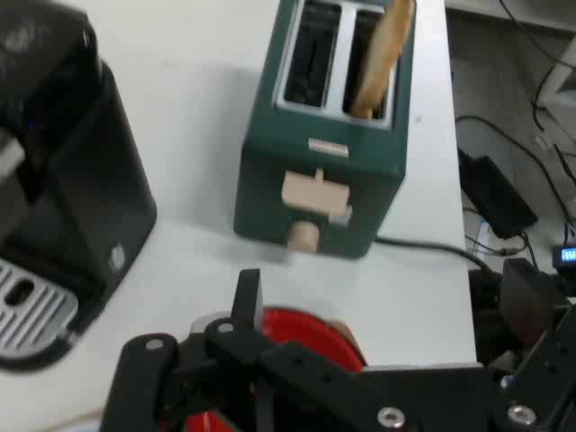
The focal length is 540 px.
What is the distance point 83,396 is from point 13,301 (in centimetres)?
9.5

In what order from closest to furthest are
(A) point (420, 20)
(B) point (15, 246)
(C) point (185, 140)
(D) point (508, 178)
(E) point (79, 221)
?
(E) point (79, 221) < (B) point (15, 246) < (C) point (185, 140) < (A) point (420, 20) < (D) point (508, 178)

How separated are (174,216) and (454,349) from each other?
287mm

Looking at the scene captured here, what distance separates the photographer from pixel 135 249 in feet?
1.589

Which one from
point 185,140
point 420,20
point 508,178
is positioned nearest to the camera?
point 185,140

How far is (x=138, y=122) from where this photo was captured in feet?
1.934

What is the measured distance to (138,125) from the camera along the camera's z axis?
587 millimetres

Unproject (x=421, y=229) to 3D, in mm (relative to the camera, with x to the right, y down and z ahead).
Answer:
(135, 14, 552)

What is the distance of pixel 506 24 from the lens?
1.802 m

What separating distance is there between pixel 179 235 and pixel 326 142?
0.191 meters

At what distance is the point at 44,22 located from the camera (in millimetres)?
311

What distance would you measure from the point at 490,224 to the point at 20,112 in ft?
3.948

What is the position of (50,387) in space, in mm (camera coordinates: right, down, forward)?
(-185, 134, 428)

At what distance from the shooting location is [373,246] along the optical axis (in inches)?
21.00

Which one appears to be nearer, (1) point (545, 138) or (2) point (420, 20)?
(2) point (420, 20)

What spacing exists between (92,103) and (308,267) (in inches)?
9.93

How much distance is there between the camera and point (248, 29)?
0.691 meters

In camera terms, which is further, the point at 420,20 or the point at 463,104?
the point at 463,104

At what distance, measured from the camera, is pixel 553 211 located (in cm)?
140.2

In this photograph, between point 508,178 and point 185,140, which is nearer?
point 185,140

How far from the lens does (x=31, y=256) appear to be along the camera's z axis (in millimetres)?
454

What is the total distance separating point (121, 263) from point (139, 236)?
30 mm

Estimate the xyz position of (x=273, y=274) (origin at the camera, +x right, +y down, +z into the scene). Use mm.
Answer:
(-14, 55, 506)
